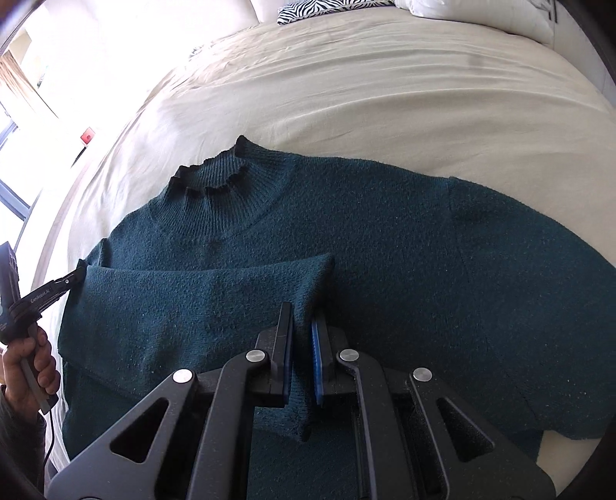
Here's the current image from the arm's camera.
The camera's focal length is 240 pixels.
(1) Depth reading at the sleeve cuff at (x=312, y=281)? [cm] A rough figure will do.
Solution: 12
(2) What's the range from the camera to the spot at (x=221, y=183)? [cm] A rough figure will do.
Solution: 20
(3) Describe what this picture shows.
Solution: A gripper with dark jaws holds part of a dark teal sweater lying on a cream-coloured bed sheet, while a hand holding another gripper grasps the sweater at the left.
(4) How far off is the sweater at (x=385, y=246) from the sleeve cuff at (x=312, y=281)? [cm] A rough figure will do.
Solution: 5
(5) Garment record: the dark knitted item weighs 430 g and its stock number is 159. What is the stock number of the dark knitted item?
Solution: Its stock number is 159.
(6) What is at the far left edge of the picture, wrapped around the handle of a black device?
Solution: a person's hand
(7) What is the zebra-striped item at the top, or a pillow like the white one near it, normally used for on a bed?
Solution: resting your head
